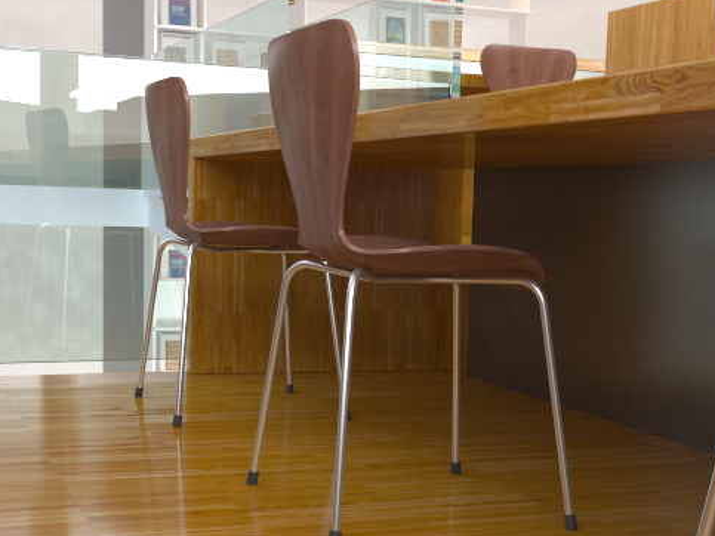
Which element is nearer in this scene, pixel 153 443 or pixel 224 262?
pixel 153 443

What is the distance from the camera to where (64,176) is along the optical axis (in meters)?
3.33

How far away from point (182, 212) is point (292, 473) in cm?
75

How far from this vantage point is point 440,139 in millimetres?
2068

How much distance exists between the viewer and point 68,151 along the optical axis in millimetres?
3331

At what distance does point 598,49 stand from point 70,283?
9.09 metres

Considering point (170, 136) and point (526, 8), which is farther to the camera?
point (526, 8)

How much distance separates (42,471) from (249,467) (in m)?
0.34

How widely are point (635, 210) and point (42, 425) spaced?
1.29 m

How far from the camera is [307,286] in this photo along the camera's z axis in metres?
3.52

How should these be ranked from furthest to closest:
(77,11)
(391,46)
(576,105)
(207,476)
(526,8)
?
(77,11) → (526,8) → (391,46) → (207,476) → (576,105)

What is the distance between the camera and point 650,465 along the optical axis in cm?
234

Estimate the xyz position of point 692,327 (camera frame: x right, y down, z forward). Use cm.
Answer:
(66, 12, 255)

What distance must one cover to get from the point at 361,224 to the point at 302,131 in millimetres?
1689

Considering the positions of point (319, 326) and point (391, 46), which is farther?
point (391, 46)

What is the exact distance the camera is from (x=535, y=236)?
3185mm

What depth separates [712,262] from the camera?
8.19 ft

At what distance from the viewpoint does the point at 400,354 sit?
3.63 meters

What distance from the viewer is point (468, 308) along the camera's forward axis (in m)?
3.63

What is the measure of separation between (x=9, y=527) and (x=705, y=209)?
144 centimetres

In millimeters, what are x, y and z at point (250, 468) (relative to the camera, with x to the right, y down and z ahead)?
(-172, 323, 2105)

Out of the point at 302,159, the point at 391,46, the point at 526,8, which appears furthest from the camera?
the point at 526,8

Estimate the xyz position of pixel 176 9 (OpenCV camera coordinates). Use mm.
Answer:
(-1235, -1763, 9301)
